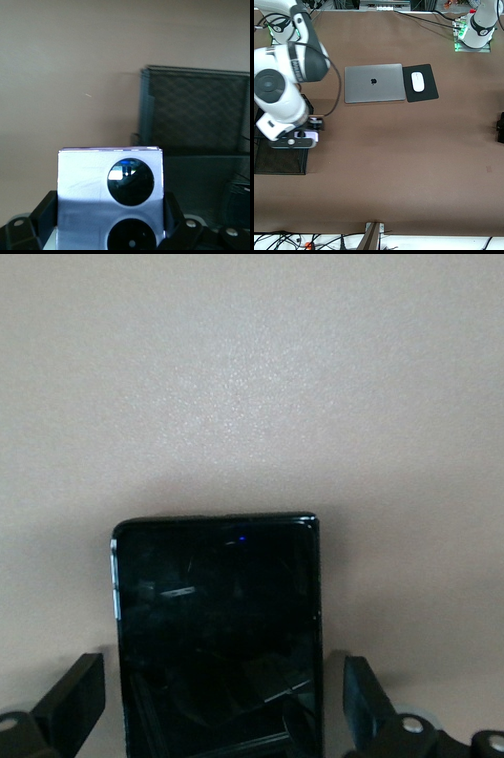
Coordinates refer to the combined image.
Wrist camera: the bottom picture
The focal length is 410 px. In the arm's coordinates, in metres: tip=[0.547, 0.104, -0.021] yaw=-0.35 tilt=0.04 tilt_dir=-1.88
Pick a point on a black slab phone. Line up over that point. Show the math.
Black slab phone: at (216, 633)
Spot straight below the gripper: (225, 664)
Gap right in the image ≈ -0.001 m
Gap up in the image ≈ 0.025 m
Image right, in the arm's axes = (cos(yaw), sin(yaw)) = (cos(-0.35), sin(-0.35)) = (0.939, -0.343)
Image up, in the arm's axes = (-sin(yaw), cos(yaw)) = (0.343, 0.939)
Move = gap right × image right + gap up × image up = -0.001 × (0.939, -0.343) + 0.025 × (0.343, 0.939) = (0.008, 0.024) m
Goal = tip + move = (0.547, 0.104) + (0.008, 0.024) = (0.555, 0.128) m
Distance to move = √(0.008² + 0.024²) = 0.025 m
Lined up before moving (within 0.02 m)? 0.025 ≥ 0.02, so no
